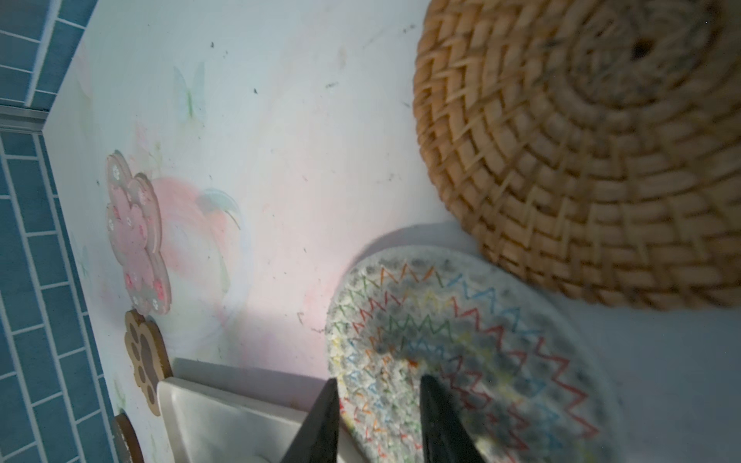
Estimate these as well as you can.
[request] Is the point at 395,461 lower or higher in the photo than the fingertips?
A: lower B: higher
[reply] A
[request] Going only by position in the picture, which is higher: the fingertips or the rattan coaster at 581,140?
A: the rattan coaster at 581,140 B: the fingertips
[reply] A
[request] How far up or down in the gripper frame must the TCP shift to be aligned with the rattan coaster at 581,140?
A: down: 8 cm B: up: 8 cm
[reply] B
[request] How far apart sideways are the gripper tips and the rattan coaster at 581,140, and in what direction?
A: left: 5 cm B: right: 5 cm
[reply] B
